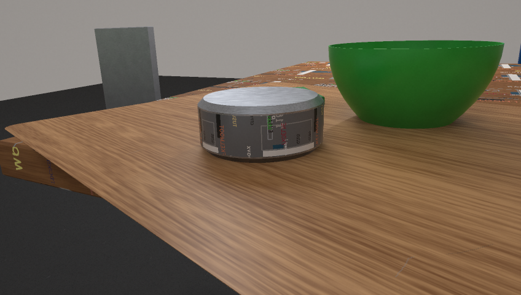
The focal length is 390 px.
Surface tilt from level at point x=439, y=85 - 72°
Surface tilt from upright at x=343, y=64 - 10°
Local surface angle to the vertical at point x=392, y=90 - 23°
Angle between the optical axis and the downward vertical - 73°
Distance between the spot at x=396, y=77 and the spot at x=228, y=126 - 13 cm
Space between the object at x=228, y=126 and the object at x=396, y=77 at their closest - 4 cm
